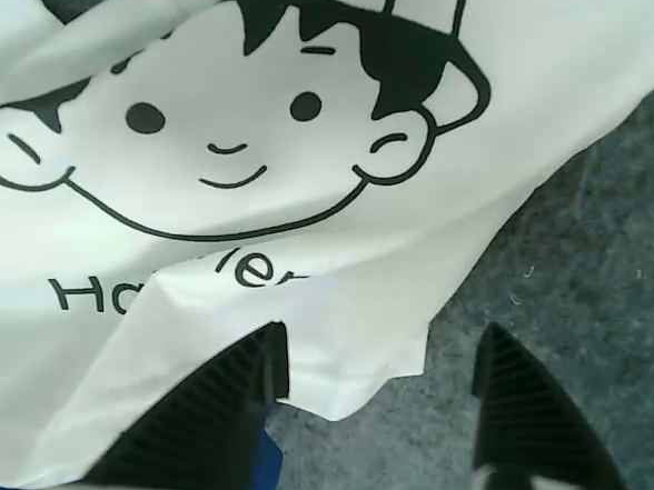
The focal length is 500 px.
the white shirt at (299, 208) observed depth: 165 mm
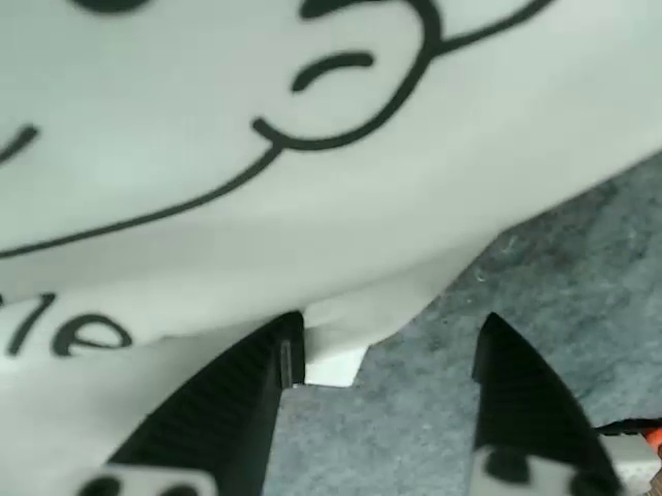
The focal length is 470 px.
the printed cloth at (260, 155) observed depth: 86 mm
